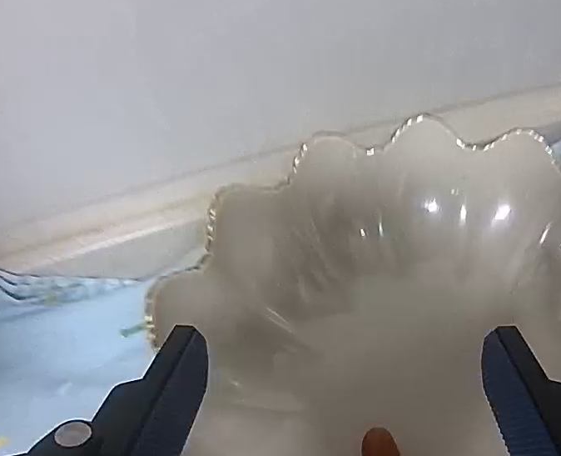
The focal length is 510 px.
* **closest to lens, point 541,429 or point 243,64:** point 541,429
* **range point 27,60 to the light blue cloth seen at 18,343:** 0.160 m
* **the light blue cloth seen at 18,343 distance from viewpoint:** 0.267 m
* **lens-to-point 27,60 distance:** 0.200 m
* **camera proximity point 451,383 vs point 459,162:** point 451,383
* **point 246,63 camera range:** 0.239 m
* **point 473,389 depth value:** 0.234 m
